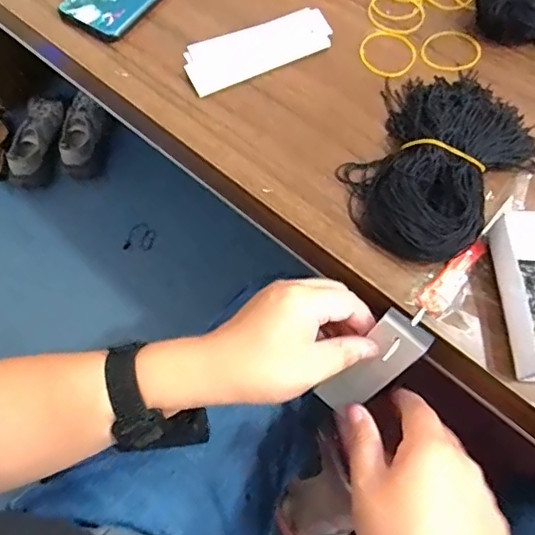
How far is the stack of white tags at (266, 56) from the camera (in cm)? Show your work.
Opposite edges: (186, 75), (326, 20)
Physical span ≈ 13.2 cm
Span in the image = √((326 - 186)² + (75 - 20)²) = 150 px
Focal length ≈ 520 px
Distance = focal length × physical span / span in the image = 520 × 13.2 / 150 = 45.8 cm
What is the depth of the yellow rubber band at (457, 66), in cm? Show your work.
Opposite edges: (419, 51), (482, 51)
Physical span ≈ 5.3 cm
Span in the image = 482 - 419 = 63 px
Distance = focal length × physical span / span in the image = 520 × 5.3 / 63 = 43.7 cm
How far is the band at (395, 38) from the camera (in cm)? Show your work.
Opposite edges: (358, 53), (417, 53)
Physical span ≈ 5.1 cm
Span in the image = 417 - 358 = 59 px
Distance = focal length × physical span / span in the image = 520 × 5.1 / 59 = 44.9 cm
